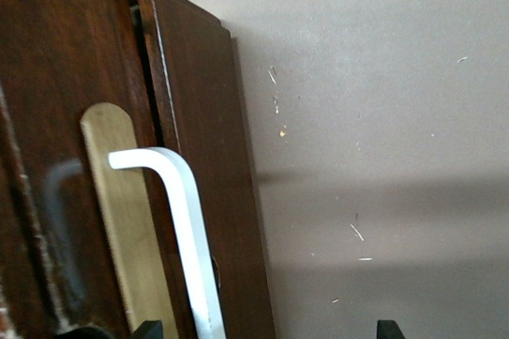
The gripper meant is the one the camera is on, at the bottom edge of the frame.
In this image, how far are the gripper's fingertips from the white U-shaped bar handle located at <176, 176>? ~80 millimeters
